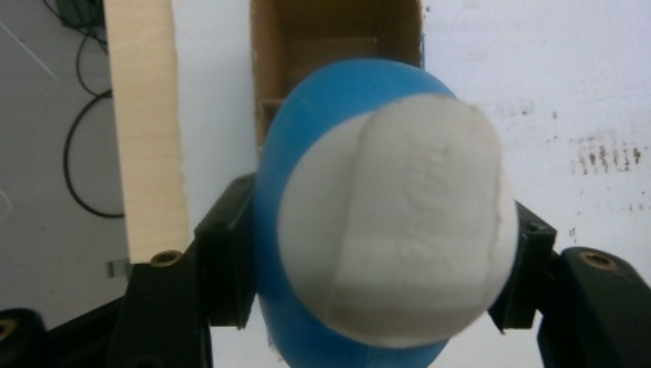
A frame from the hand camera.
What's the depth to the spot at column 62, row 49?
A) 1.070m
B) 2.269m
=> A) 1.070m
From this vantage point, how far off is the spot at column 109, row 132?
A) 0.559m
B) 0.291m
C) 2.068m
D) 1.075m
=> D) 1.075m
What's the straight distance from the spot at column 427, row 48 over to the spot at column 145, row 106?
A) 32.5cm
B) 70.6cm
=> A) 32.5cm
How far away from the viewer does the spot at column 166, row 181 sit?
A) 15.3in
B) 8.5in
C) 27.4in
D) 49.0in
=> A) 15.3in
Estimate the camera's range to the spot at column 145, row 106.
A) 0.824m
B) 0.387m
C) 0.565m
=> B) 0.387m
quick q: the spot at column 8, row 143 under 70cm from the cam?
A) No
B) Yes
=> A) No
